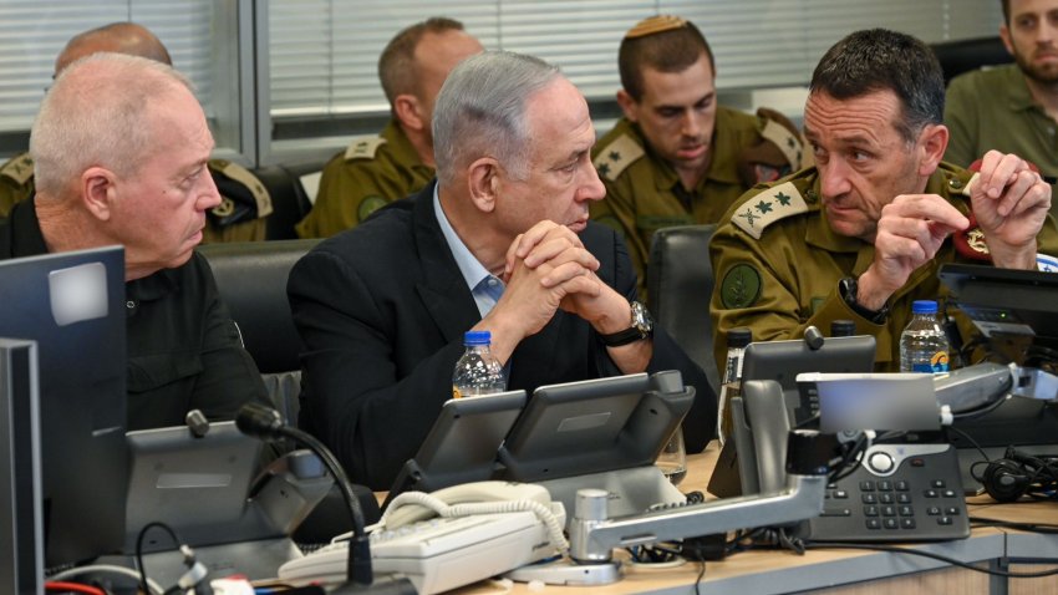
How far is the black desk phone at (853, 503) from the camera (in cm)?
389.5
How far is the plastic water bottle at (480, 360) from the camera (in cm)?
453.7
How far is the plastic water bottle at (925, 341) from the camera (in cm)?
505.3
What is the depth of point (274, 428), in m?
3.209
